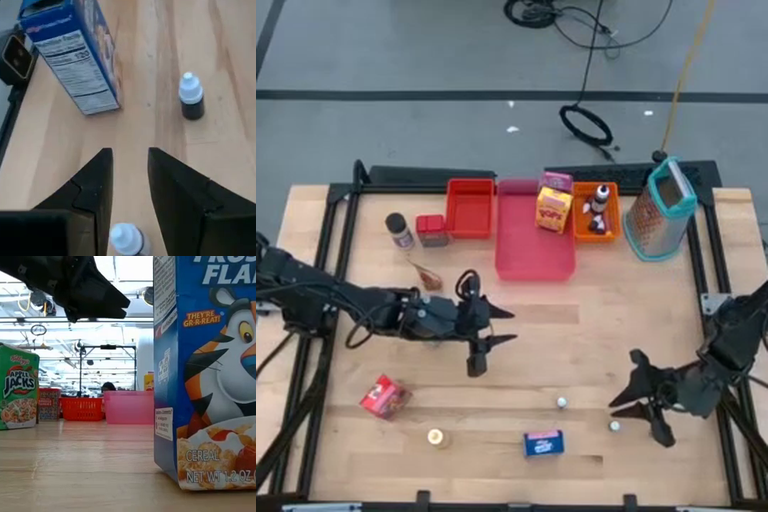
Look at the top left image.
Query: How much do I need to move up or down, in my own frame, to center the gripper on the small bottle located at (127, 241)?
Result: Approximately 6.7cm down.
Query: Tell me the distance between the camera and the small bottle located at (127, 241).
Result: That's 15.1cm.
